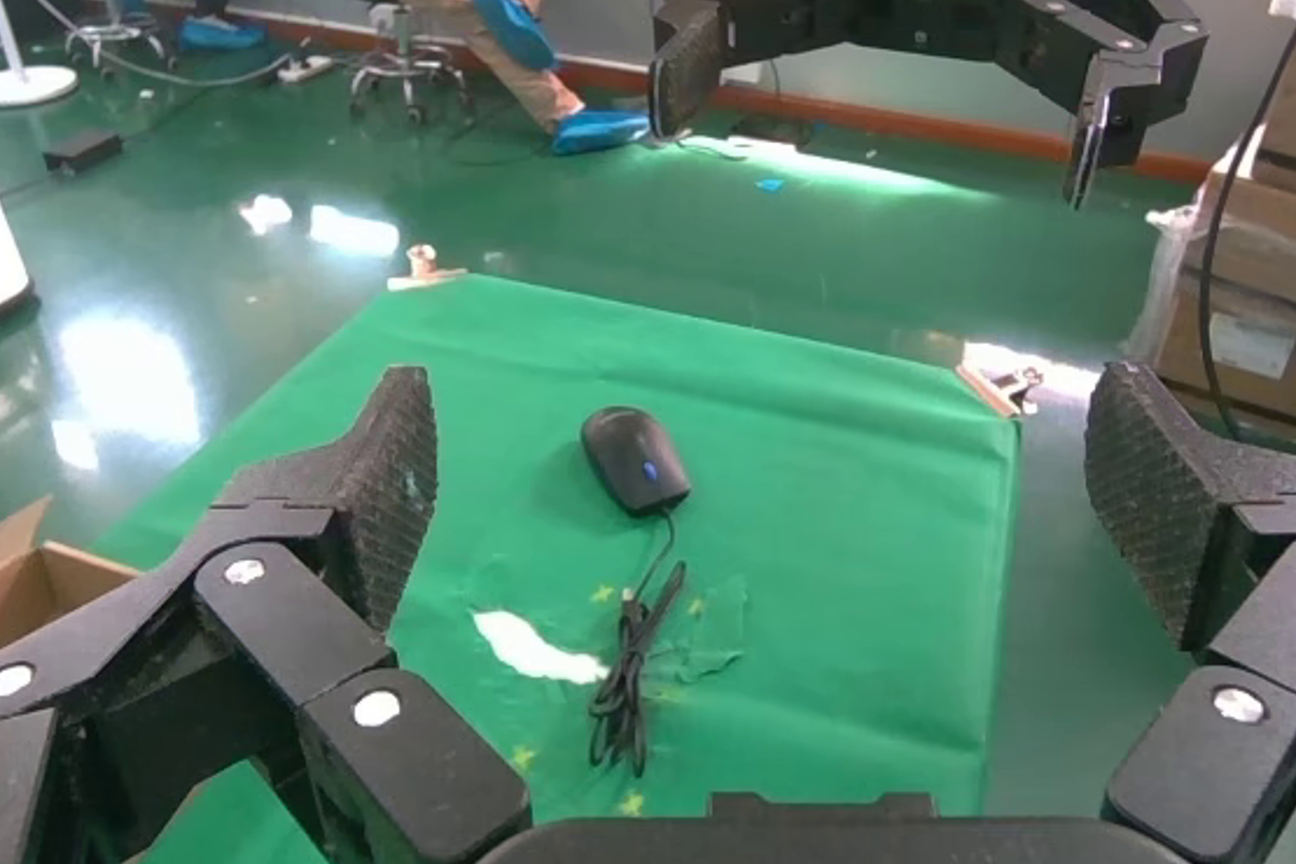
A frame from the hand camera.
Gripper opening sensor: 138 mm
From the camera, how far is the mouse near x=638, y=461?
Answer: 72.1 cm
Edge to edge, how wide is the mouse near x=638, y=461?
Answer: 5.8 cm
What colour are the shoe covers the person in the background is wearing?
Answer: Blue
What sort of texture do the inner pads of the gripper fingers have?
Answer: A rough, grid-like texture
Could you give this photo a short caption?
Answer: Computer mouse between robot gripper jaws
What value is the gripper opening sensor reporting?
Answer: 138 mm
